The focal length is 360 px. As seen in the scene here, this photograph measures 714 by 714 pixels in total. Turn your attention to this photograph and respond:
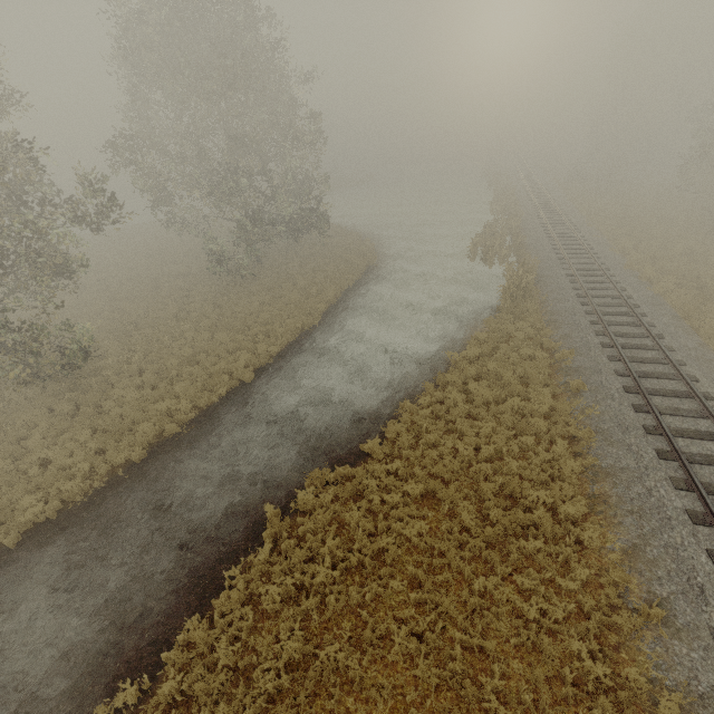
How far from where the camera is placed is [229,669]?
761 cm

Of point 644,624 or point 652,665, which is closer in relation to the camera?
point 652,665

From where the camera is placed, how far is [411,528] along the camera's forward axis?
9.54 metres

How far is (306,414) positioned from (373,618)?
7.70 meters

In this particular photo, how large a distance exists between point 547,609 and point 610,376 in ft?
29.2

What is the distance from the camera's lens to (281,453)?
12695mm

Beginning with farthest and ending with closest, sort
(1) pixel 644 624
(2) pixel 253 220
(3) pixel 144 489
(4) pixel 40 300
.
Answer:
(2) pixel 253 220 → (4) pixel 40 300 → (3) pixel 144 489 → (1) pixel 644 624

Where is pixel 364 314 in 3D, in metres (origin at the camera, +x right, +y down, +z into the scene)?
(0.43, -2.57, 21.33)

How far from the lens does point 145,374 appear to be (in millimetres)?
16766

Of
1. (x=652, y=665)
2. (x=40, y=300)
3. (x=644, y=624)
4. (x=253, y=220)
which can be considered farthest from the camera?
(x=253, y=220)

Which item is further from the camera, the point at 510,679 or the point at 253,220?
the point at 253,220

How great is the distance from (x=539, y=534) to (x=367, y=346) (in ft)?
36.7

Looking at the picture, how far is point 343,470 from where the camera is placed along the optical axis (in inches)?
446

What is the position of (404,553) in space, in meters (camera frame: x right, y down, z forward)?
(1.23, 5.12, 9.28)

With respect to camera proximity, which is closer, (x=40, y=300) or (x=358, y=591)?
(x=358, y=591)

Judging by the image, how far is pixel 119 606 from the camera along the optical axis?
8.96 m

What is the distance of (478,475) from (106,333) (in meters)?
21.8

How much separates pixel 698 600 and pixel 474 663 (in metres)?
4.79

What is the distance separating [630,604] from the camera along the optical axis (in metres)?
7.64

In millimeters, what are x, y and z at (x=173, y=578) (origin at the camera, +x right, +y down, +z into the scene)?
(-4827, 5825, 9391)
